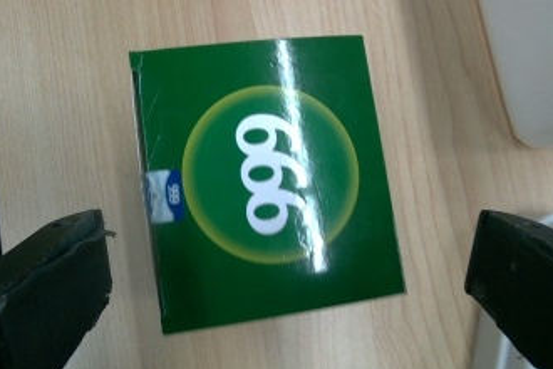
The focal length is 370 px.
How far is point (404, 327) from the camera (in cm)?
18.8
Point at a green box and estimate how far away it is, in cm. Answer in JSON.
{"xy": [267, 187], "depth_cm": 10.9}
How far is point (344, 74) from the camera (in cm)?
11.7
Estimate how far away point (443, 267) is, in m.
0.193
